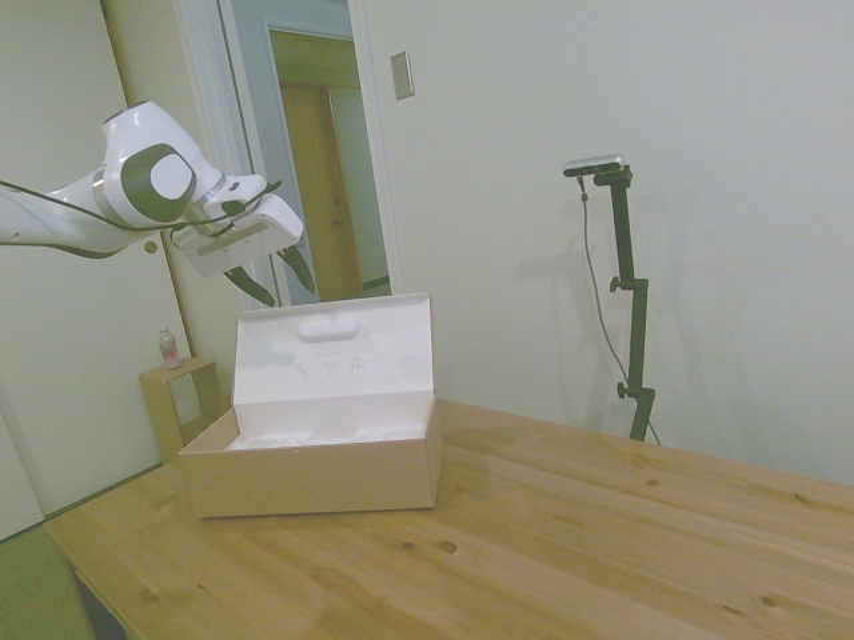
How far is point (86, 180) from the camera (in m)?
0.635
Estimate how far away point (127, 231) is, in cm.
64.8
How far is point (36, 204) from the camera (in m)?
0.614
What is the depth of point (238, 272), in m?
0.842
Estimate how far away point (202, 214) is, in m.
0.728
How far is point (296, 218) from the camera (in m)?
0.777
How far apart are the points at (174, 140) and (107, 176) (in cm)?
10.5
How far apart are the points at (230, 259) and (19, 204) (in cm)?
27.2
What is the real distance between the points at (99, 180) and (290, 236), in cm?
24.2
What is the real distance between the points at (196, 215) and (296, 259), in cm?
15.7
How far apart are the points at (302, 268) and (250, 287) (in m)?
0.100
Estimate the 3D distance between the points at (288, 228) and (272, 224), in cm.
2.4
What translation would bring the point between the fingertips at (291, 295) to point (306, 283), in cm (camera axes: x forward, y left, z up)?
-3.9, -3.4, 1.7
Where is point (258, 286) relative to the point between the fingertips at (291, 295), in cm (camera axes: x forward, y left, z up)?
-0.8, 5.3, 1.5
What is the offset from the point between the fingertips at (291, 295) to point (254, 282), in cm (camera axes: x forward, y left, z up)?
-1.4, 5.8, 2.1
